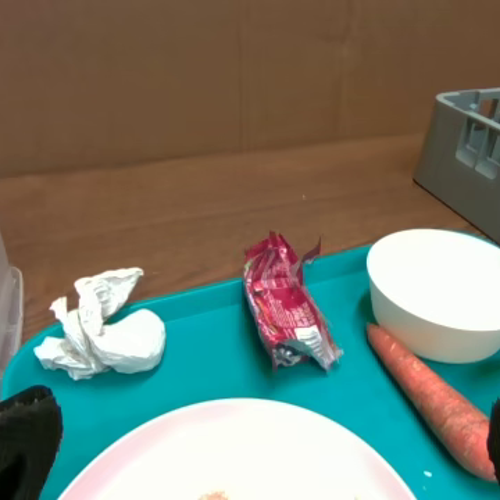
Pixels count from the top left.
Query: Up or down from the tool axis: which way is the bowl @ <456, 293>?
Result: down
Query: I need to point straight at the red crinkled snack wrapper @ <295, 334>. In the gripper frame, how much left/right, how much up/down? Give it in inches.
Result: 0.5 in right, 4.9 in down
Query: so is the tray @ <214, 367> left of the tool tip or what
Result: yes
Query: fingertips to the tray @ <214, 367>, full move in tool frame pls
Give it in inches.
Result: 1.7 in left, 5.4 in down, 6.8 in forward
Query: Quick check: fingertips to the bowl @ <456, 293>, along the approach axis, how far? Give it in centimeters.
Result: 23.3 cm
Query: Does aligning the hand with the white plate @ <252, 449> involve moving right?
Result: no
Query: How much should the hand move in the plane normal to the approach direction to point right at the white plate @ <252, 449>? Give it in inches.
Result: 0.5 in left, 5.4 in down
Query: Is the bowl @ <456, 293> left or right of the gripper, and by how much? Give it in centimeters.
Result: 14.2 cm right
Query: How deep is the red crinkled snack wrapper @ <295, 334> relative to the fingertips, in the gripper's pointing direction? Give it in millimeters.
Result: 194 mm
